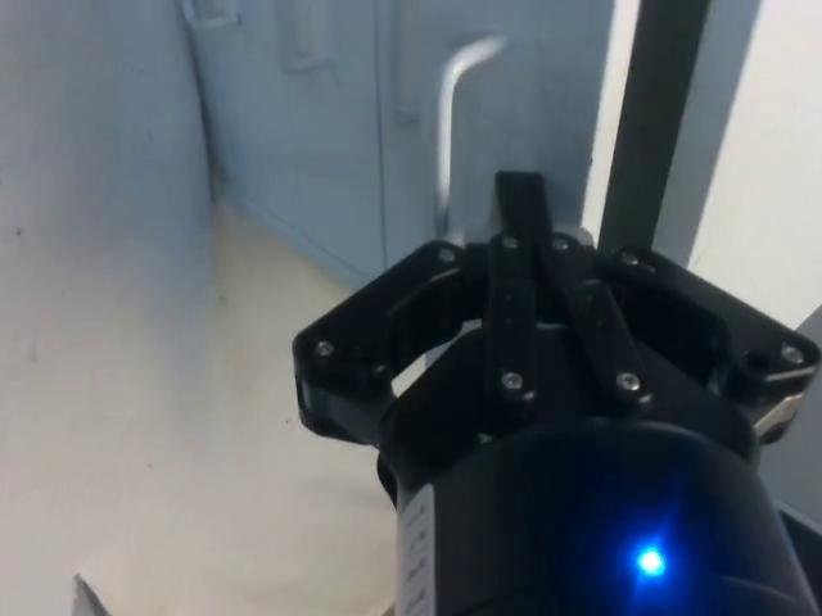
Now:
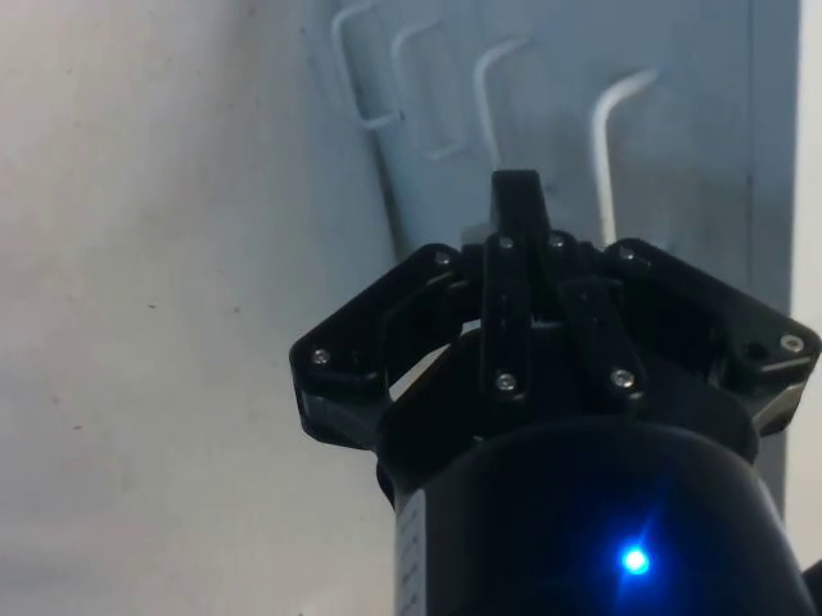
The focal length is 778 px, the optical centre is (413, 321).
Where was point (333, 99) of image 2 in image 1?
out of view
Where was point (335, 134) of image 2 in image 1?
[151, 31]
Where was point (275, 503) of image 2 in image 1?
[57, 455]
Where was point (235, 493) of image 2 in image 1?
[10, 445]
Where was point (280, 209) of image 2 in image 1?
[81, 114]
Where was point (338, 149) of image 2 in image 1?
[153, 50]
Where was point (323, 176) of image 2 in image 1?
[133, 79]
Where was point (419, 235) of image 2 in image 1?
[238, 157]
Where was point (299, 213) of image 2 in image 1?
[104, 120]
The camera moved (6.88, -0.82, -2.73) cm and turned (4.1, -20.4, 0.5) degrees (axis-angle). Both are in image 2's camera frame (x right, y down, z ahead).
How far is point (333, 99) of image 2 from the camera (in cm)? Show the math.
Same point in image 1: out of view, so can't triangulate
Estimated depth ≈ 51.0 cm
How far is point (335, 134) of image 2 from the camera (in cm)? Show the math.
Same point in image 1: (151, 31)
Lens distortion: small
With the camera's turn undone = (151, 31) rotated by (-4.1, 20.4, -0.5) degrees = (438, 107)
Parallax in x = 438 - 335 = 103 px
Pixels from centre = 438 - 413 = 25 px
Depth = (focal length × move right - pixels from centre × move ahead) / parallax = (778 × 6.88 - 25 × (-2.73)) / 103 = (5352.64 - (-68.25)) / 103 = 5420.89 / 103 = 52.6 cm
